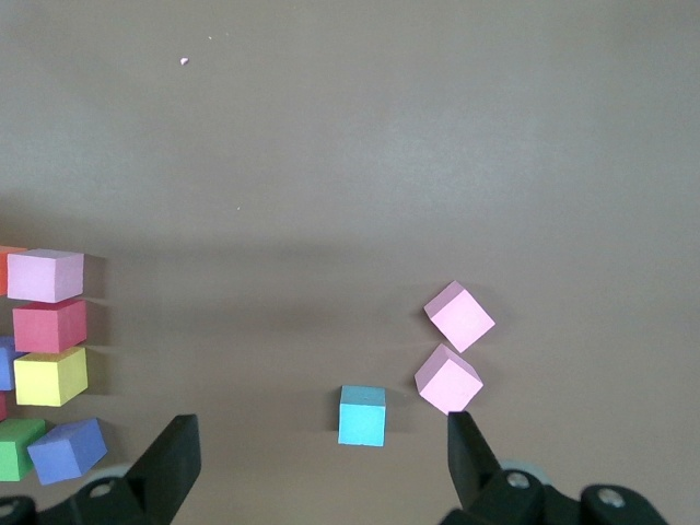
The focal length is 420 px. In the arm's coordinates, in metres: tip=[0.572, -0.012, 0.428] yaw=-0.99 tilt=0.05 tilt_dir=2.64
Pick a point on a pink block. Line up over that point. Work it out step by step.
Pink block: pixel (455, 312)
Going straight down, the gripper lands at: (356, 263)
Gap right in the picture ≈ 0.127 m
Gap up in the picture ≈ -0.056 m
Picture right, in the arm's axes = (cos(yaw), sin(yaw)) = (cos(-0.99), sin(-0.99)) = (0.549, -0.836)
Picture up, in the arm's axes = (-sin(yaw), cos(yaw)) = (0.836, 0.549)
Move = gap right · picture right + gap up · picture up = 0.127 · (0.549, -0.836) + (-0.056) · (0.836, 0.549) = (0.023, -0.137) m
Target = tip + move = (0.572, -0.012) + (0.023, -0.137) = (0.595, -0.149) m
Length of the move = √(0.023² + (-0.137)²) = 0.139 m
Already lined up (within 0.02 m)? 0.139 ≥ 0.02, so no
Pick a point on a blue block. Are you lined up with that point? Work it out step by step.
Blue block: pixel (363, 404)
Going straight down, the gripper lands at: (356, 263)
Gap right in the picture ≈ 0.009 m
Gap up in the picture ≈ -0.184 m
Picture right, in the arm's axes = (cos(yaw), sin(yaw)) = (cos(-0.99), sin(-0.99)) = (0.549, -0.836)
Picture up, in the arm's axes = (-sin(yaw), cos(yaw)) = (0.836, 0.549)
Move = gap right · picture right + gap up · picture up = 0.009 · (0.549, -0.836) + (-0.184) · (0.836, 0.549) = (-0.149, -0.109) m
Target = tip + move = (0.572, -0.012) + (-0.149, -0.109) = (0.423, -0.121) m
Length of the move = √((-0.149)² + (-0.109)²) = 0.185 m
Lined up (within 0.02 m)? 0.185 ≥ 0.02, so no
